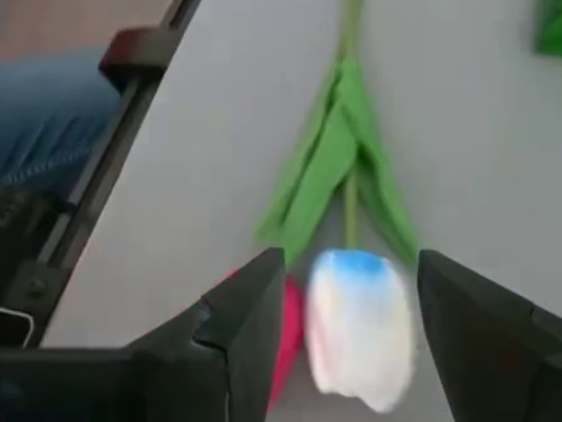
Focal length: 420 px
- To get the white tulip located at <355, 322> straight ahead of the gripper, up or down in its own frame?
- down
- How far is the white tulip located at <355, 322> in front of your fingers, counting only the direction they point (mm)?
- 14 millimetres
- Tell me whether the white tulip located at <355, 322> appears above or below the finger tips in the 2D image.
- below
